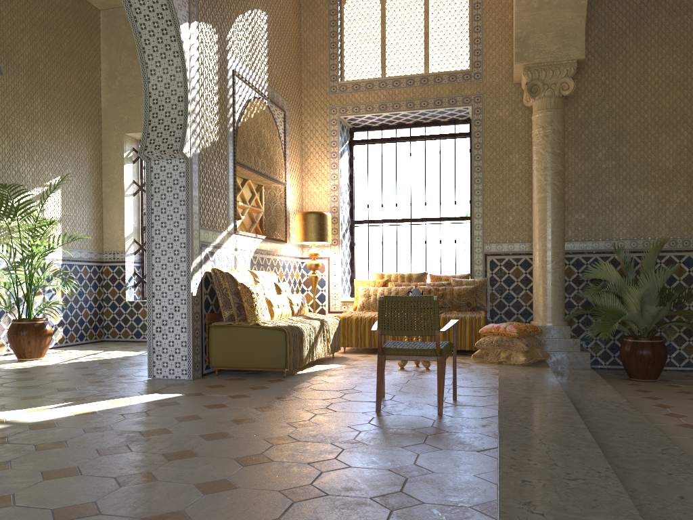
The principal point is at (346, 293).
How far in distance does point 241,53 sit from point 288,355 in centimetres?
530

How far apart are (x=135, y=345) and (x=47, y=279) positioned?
7.57 ft

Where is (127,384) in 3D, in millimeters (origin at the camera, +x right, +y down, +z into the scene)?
(-2951, 1232, 8078)

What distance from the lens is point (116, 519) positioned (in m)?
3.39

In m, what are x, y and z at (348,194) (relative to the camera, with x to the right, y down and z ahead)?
(0.04, -2.26, 13.71)

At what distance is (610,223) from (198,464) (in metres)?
9.90

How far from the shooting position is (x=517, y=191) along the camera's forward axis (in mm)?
12087

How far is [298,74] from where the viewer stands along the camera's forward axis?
13.0m

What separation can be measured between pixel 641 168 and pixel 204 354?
29.1ft

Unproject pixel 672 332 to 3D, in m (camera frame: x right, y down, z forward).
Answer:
(5.90, 0.71, 10.85)

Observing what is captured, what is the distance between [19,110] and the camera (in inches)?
471

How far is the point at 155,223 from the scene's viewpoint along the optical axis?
335 inches

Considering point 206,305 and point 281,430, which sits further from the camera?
point 206,305

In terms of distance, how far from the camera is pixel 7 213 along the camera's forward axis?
1167 centimetres

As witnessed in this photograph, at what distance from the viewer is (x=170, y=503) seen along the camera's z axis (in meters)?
3.64

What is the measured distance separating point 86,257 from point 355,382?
867 cm

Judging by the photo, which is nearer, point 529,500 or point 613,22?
point 529,500

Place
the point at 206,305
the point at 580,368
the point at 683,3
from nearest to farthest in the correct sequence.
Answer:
the point at 206,305
the point at 580,368
the point at 683,3

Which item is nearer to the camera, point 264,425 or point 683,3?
point 264,425

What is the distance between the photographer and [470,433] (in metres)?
5.29

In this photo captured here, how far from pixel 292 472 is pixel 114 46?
13.4m

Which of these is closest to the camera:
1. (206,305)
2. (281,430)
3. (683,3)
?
(281,430)

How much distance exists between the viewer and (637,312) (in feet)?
33.1
